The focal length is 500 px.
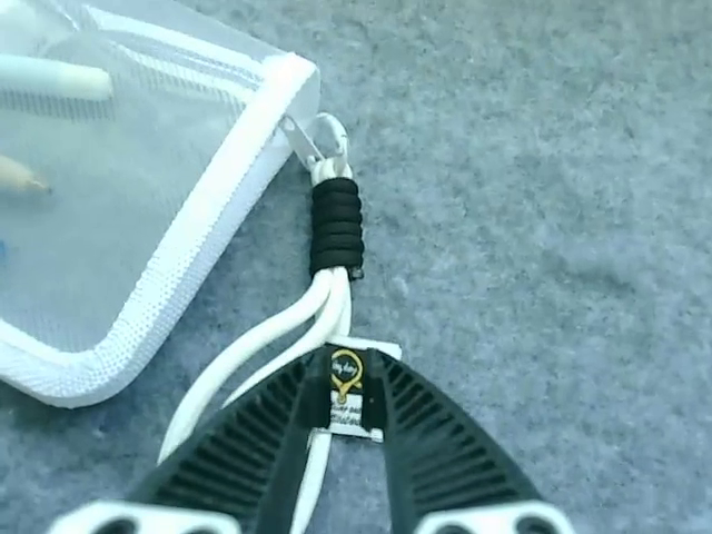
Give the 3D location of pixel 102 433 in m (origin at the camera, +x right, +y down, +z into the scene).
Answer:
(-0.075, 0.047, 0.142)

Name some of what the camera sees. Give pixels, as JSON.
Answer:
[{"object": "white cord", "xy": [322, 305]}]

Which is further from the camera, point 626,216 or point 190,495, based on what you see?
point 626,216

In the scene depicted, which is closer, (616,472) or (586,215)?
(616,472)

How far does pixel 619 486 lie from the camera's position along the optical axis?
0.496 feet

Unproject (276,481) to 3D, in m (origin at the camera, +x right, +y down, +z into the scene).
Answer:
(-0.016, 0.037, 0.086)

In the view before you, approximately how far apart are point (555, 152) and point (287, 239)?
107mm

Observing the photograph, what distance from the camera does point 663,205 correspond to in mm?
188

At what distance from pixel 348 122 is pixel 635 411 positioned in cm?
13.8

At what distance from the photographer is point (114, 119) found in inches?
7.02

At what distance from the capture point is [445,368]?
15.8 cm

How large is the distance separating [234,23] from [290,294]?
11.5 cm

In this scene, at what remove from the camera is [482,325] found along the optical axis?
0.539 feet

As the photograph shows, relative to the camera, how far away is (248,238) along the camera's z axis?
0.17m

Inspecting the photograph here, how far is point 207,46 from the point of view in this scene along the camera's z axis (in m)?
0.19

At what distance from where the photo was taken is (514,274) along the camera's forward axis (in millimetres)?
172

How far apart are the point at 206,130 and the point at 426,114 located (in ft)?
0.27

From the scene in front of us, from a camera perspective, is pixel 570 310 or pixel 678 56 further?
pixel 678 56
